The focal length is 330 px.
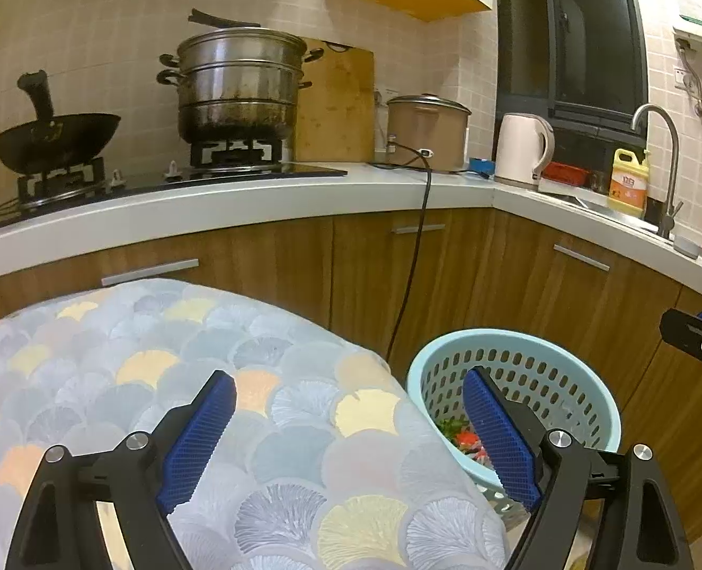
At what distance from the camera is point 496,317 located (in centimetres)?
80.4

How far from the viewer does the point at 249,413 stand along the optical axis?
20.8 centimetres

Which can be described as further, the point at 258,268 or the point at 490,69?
the point at 490,69

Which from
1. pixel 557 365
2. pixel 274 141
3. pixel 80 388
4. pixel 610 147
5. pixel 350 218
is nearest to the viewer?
pixel 80 388

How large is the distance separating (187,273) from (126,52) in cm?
78.0

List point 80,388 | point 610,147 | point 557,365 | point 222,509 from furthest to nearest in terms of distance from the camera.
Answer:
point 610,147, point 557,365, point 80,388, point 222,509

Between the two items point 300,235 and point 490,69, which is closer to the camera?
point 300,235

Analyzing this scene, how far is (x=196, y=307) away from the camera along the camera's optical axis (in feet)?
1.042

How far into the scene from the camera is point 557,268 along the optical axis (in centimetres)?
63.3

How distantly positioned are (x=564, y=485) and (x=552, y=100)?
1462mm

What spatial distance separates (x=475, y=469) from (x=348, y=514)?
0.134 meters

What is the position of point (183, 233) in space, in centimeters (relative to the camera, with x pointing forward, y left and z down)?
(39.1, 22.3, -6.9)

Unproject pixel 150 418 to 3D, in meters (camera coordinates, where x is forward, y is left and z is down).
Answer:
(0.186, 0.142, 0.095)

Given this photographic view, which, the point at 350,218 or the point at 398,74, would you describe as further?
the point at 398,74

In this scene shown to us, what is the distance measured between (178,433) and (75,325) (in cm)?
30.1

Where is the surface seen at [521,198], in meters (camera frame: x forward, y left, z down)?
(0.666, -0.397, -0.203)

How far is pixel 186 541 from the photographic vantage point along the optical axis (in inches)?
4.52

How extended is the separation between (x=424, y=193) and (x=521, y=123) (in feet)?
1.784

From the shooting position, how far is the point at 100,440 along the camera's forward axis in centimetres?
15.5

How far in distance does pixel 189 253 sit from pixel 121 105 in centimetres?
67.0

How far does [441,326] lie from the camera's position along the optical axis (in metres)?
0.838

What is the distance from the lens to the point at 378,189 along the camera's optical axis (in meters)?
0.536

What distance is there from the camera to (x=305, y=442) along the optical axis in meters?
0.192
